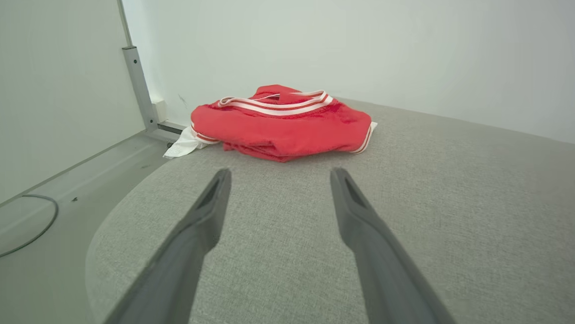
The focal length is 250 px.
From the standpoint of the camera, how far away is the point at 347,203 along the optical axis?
86 mm

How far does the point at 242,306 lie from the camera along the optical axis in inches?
7.12

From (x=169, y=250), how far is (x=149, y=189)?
10.24 inches

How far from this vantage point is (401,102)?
659 mm

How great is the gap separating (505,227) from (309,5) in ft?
2.087

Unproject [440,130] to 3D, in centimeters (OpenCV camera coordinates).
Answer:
(24.2, -4.9, 39.0)

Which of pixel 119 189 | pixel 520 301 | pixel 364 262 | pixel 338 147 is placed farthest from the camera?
pixel 119 189

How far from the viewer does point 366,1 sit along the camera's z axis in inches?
23.13

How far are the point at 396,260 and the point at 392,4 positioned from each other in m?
0.678

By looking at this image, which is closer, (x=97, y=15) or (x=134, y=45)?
(x=97, y=15)

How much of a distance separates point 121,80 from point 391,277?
947 mm

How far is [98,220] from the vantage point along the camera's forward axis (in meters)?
0.623

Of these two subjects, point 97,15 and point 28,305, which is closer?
point 28,305

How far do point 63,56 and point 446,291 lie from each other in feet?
2.995

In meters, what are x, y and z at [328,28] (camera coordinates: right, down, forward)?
(0.107, -0.349, 0.641)

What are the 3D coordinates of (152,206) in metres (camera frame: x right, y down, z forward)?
(-0.152, 0.050, 0.263)

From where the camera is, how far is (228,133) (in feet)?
0.996

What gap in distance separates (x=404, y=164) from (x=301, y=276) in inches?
7.65

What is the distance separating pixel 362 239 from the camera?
0.077m

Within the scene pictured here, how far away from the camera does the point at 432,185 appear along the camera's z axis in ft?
0.897

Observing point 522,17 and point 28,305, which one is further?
point 522,17

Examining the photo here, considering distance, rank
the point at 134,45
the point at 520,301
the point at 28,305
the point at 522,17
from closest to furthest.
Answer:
the point at 520,301
the point at 28,305
the point at 522,17
the point at 134,45

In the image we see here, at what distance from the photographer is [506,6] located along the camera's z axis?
500 mm
